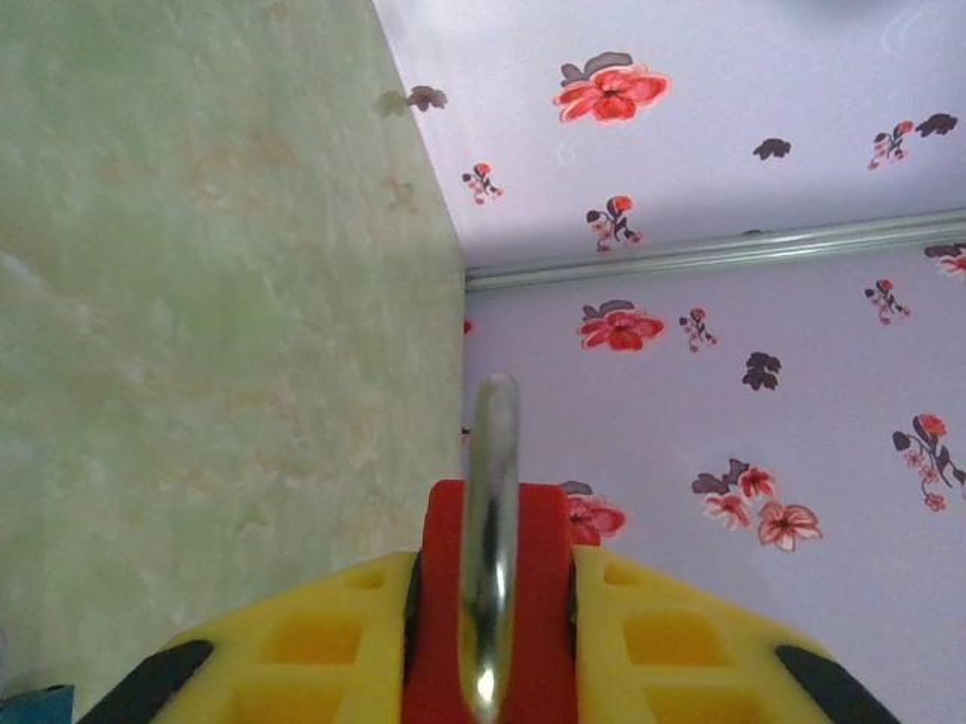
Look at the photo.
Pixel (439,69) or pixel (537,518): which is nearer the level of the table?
Pixel (439,69)
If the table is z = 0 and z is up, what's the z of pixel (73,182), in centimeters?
0.0 centimeters
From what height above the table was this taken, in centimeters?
16.5 centimeters
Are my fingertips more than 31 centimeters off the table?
Nope
